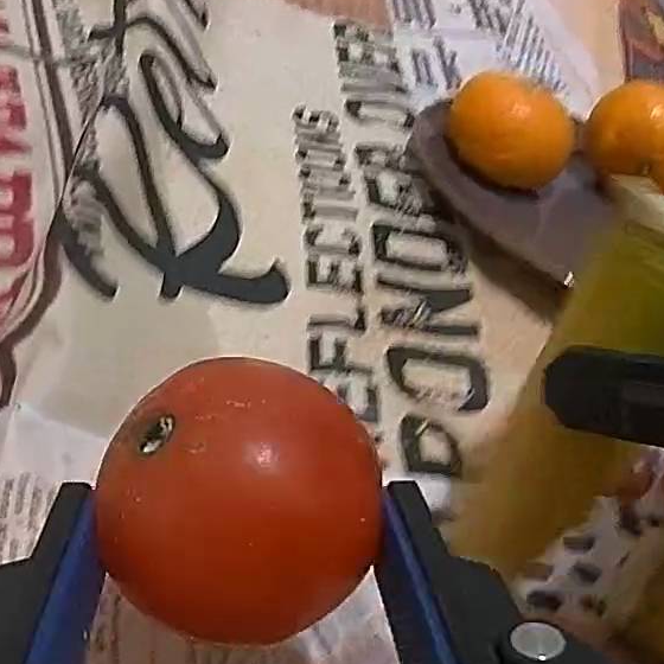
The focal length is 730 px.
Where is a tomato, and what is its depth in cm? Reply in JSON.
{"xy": [240, 500], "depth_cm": 10.2}
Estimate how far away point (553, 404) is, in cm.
14.9
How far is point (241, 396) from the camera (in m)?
0.112
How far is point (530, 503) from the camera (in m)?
0.170
